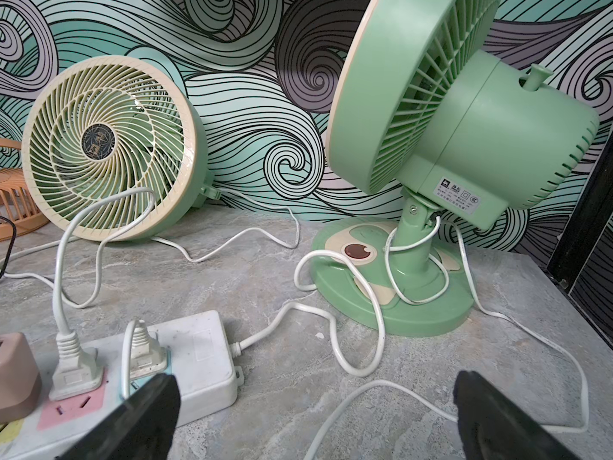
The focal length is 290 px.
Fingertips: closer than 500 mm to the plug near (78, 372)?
yes
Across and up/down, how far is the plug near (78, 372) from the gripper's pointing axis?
167 mm to the left, 95 mm down
